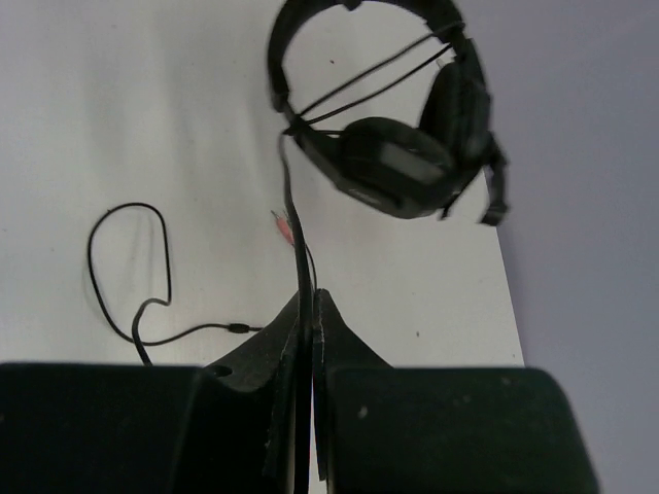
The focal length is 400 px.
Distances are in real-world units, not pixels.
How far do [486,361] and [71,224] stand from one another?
1.866 ft

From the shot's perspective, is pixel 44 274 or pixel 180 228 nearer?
pixel 44 274

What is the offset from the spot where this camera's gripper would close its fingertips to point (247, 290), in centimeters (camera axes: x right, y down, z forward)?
(-8.4, 2.5, 29.4)

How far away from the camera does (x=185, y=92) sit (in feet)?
1.484

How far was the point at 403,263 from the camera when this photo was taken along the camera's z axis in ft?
1.852

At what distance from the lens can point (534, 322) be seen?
0.644 metres

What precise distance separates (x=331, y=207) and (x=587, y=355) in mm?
430

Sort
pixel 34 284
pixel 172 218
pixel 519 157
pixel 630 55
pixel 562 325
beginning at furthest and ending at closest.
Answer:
pixel 519 157, pixel 562 325, pixel 630 55, pixel 172 218, pixel 34 284

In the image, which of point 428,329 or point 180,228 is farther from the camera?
point 428,329

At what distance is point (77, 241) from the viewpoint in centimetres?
36.9

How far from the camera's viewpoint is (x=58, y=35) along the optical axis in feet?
1.298

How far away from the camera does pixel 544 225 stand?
2.046 ft

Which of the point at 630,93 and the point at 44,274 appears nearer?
the point at 44,274

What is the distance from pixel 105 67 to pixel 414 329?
1.570ft

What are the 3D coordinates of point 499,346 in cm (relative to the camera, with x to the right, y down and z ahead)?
(26.8, 14.7, 63.3)

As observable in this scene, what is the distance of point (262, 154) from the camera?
0.486 metres

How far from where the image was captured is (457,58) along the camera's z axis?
0.304 m

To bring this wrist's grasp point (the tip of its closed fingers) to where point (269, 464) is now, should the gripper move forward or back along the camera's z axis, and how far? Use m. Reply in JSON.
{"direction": "back", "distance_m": 0.090}

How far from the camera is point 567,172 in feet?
1.933

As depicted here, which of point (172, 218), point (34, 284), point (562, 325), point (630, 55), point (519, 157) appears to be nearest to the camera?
point (34, 284)

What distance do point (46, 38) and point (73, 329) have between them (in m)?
0.285

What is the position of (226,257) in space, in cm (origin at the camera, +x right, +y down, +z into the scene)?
(-11.3, 0.5, 43.8)

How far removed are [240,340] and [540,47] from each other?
0.613m

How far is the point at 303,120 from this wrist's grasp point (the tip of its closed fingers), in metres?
0.190

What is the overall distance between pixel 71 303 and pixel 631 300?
65.4 cm

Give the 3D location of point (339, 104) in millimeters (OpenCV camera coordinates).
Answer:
(13, -208, 563)

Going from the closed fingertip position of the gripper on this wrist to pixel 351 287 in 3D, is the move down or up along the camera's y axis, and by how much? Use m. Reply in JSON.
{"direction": "down", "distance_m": 0.027}
